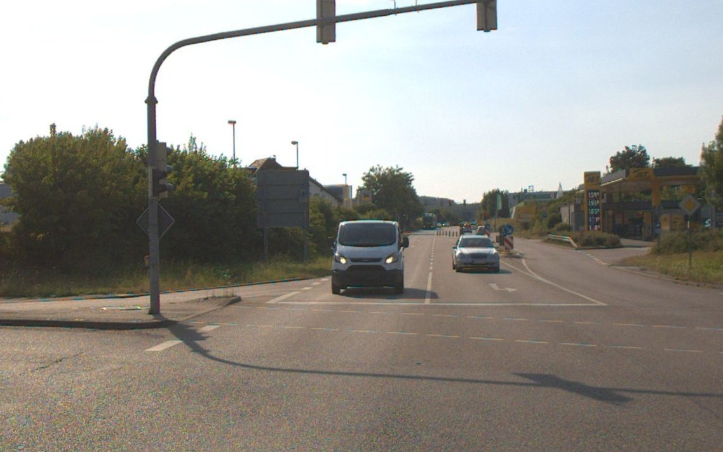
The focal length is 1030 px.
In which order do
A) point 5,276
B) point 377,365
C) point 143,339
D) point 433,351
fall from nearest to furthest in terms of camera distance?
point 377,365 < point 433,351 < point 143,339 < point 5,276

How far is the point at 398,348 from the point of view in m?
14.3

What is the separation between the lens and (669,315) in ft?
65.8

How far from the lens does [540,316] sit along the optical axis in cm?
1988

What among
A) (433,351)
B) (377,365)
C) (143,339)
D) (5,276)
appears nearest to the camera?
(377,365)

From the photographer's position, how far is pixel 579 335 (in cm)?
1640

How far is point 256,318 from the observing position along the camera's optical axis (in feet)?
64.1

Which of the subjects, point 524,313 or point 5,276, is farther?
point 5,276

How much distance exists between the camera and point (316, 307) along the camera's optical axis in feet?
74.4

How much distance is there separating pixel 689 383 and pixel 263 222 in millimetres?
37948

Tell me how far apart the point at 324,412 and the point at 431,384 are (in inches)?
82.0

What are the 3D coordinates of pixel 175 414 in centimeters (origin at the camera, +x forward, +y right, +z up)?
(899, -165, -159)

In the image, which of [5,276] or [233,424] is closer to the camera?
[233,424]

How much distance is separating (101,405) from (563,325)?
1082 centimetres

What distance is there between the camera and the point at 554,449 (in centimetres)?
761

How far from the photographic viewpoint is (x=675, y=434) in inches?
326

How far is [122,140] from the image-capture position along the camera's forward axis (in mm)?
40203

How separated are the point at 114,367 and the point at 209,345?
261cm

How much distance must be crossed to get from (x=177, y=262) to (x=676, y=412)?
122 ft

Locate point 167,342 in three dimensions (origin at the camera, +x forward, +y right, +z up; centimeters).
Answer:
(1508, -288, -165)

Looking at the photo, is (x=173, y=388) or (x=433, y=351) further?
(x=433, y=351)

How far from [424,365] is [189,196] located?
102 feet

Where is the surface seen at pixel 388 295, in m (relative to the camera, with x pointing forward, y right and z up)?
(26.58, 0.68, -1.73)
